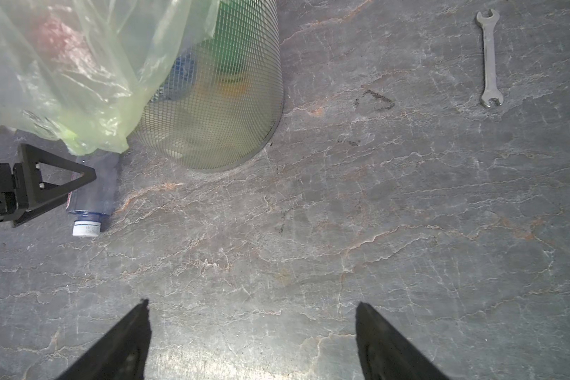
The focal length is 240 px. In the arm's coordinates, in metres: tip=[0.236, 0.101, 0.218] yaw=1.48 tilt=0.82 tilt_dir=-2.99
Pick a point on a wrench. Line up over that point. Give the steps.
Wrench: pixel (488, 58)
Where the gripper would land: (292, 282)
Gap right in the image ~ 0.262 m
Gap up in the image ~ 0.250 m
Image right, in the arm's axes = (cos(yaw), sin(yaw)) = (cos(1.48), sin(1.48)) = (0.091, 0.996)
Image up, in the arm's axes = (-sin(yaw), cos(yaw)) = (-0.996, 0.091)
Move = gap right * image right + gap up * image up = 0.262 * (0.091, 0.996) + 0.250 * (-0.996, 0.091) = (-0.225, 0.284) m
New position = tip + move = (0.236, 0.101) + (-0.225, 0.284) = (0.011, 0.385) m
Length of the move = sqrt((-0.225)**2 + 0.284**2) = 0.362 m
Lined up already (within 0.02 m)? 0.362 >= 0.02, so no
